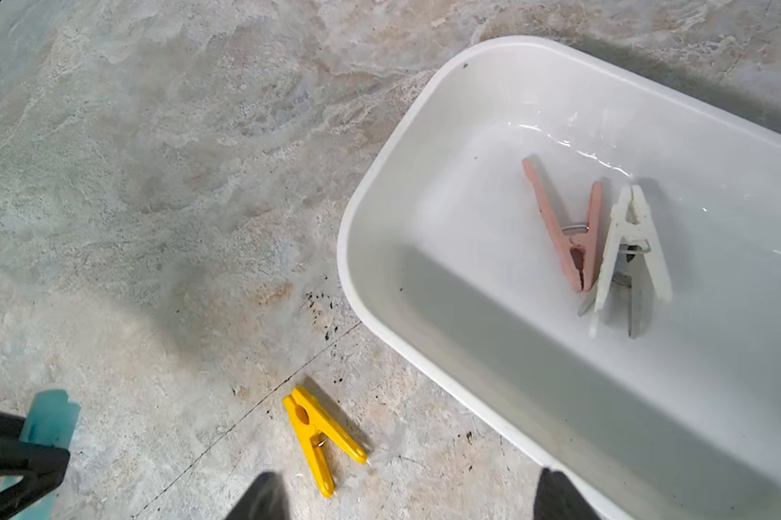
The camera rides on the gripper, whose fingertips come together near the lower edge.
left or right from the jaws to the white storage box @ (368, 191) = left
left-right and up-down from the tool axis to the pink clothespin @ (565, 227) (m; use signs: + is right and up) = [0.095, -0.035]
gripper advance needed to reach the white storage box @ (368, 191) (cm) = 16.3
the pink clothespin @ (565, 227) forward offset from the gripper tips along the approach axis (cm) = 18.5
